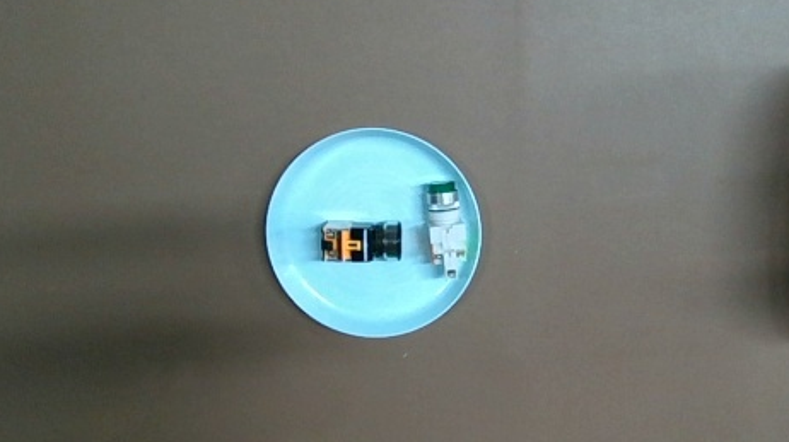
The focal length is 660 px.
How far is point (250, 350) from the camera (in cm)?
61.3
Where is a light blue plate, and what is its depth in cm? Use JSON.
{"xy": [364, 174], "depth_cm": 57.4}
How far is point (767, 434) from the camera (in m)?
0.65
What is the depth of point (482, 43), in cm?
55.3
